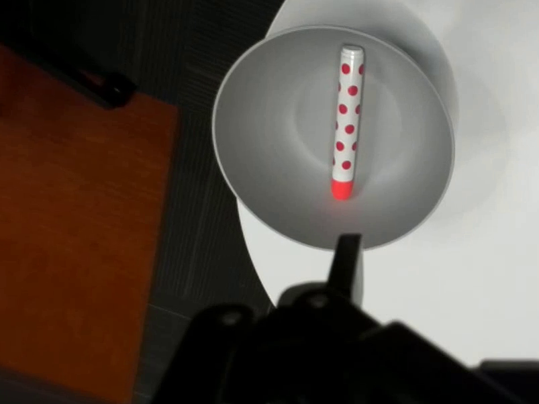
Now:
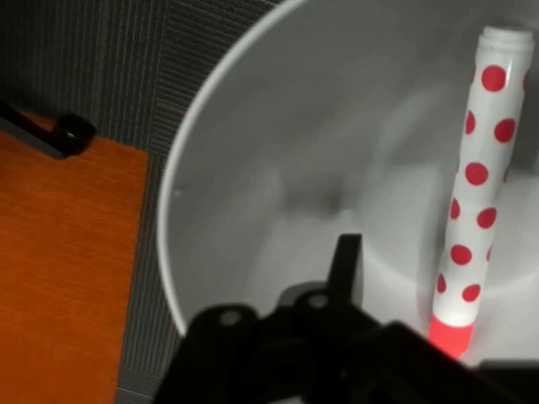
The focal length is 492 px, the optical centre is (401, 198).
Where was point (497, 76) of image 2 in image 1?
[347, 68]
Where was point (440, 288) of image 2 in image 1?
[333, 164]
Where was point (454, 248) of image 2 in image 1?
[337, 143]
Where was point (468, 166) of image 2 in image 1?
[340, 106]
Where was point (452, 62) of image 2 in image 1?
[336, 61]
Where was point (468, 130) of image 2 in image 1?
[339, 90]
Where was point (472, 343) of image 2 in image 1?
[354, 194]
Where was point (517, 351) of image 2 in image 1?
[373, 198]
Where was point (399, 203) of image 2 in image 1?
[318, 124]
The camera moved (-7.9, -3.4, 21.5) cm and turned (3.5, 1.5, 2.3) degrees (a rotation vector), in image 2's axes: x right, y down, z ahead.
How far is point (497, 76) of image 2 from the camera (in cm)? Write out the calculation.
Same point in image 1: (347, 68)
Lens distortion: small
Without the rotation = (347, 68) rotated by (-3.5, -1.5, -2.3) degrees = (330, 102)
Parallax in x = 330 - 497 = -167 px
Pixels from centre = 330 - 401 = -71 px
Depth = (focal length * move right - pixels from centre * move ahead) / parallax = (492 * (-7.9) - (-71) * 21.5) / (-167) = (-3886.8 - (-1526.5)) / (-167) = -2360.3 / (-167) = 14.1 cm
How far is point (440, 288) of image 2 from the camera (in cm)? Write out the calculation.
Same point in image 1: (333, 164)
Lens distortion: small
Without the rotation = (333, 164) rotated by (-3.5, -1.5, -2.3) degrees = (319, 197)
Parallax in x = 319 - 440 = -121 px
Pixels from centre = 319 - 401 = -82 px
Depth = (focal length * move right - pixels from centre * move ahead) / parallax = (492 * (-7.9) - (-82) * 21.5) / (-121) = (-3886.8 - (-1763)) / (-121) = -2123.8 / (-121) = 17.6 cm
